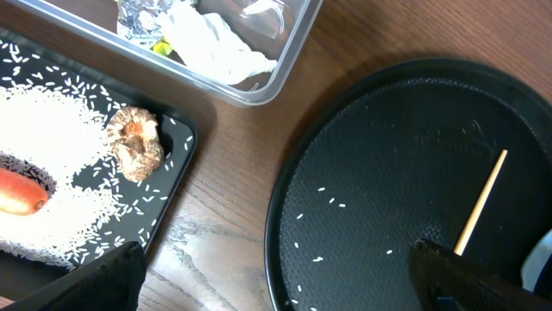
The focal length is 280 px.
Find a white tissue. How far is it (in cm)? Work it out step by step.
Location: (217, 56)
Opposite edges: (193, 71), (228, 26)
Apparent size = sqrt((228 - 193)^2 + (71 - 26)^2) = 57 px
Actual size: about 5.1 cm
Distance from the camera = focal length * actual size / apparent size = 280 * 5.1 / 57 = 25.1 cm
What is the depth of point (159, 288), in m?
0.262
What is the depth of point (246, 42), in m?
0.269
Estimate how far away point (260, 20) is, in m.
0.270
